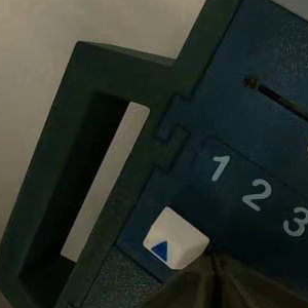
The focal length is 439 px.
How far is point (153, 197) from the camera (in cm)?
15.4
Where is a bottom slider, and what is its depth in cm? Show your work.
Pixel: (177, 238)
Edge pixels: (160, 260), (189, 222)
Apparent size = sqrt((189 - 160)^2 + (260 - 222)^2) = 48 px
Actual size: about 1.6 cm
Depth = focal length * actual size / apparent size = 439 * 1.6 / 48 = 14.6 cm
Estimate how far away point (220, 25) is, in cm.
13.0
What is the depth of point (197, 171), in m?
0.144
